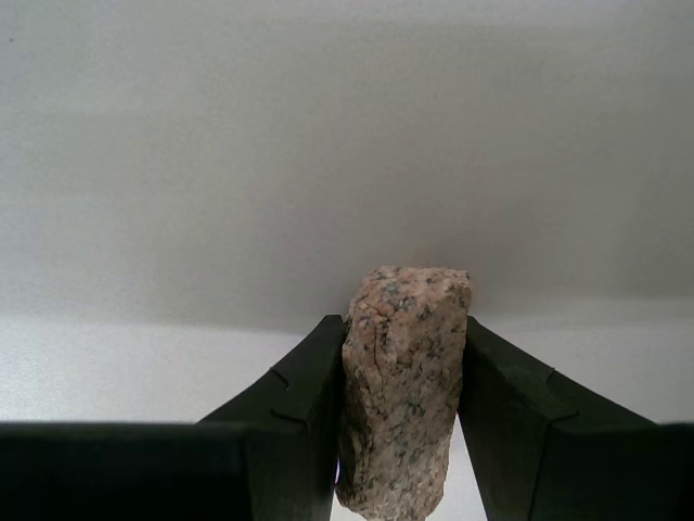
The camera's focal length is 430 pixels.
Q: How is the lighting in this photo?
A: Dim and soft, with a broad shadow.
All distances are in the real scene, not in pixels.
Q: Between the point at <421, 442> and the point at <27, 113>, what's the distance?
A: About 0.108 m.
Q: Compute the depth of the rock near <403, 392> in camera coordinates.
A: About 0.080 m.
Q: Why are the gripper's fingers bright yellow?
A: The gripper's fingers aren't yellow; they're black.
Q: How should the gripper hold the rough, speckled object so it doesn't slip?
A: Firmly, with both fingers pressed against its sides.
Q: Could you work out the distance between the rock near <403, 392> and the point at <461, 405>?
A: About 0.019 m.
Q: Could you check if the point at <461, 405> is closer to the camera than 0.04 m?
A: No.
